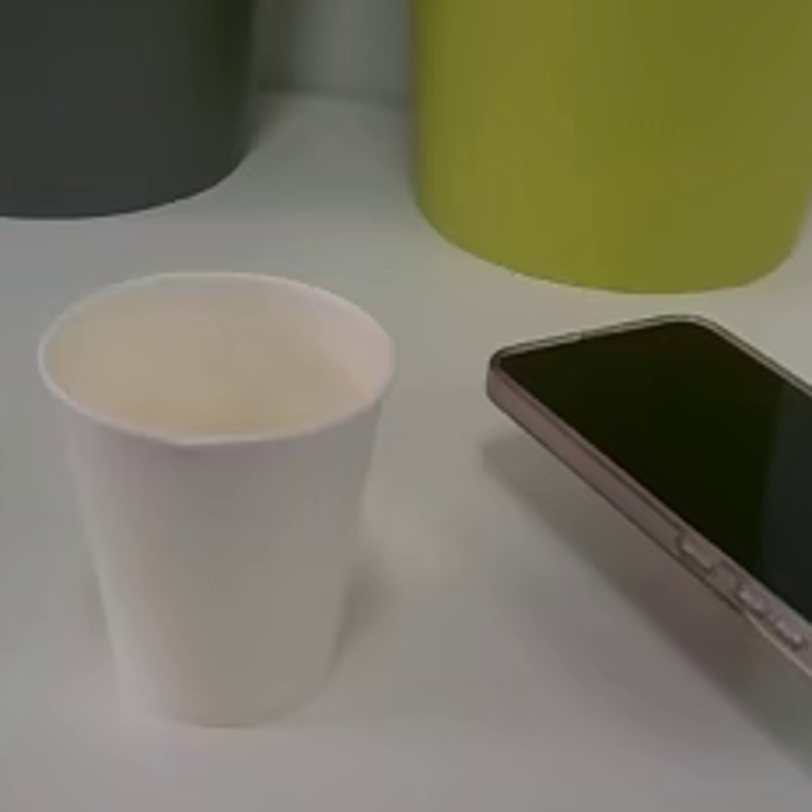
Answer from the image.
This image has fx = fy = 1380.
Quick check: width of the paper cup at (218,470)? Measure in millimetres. 61 millimetres
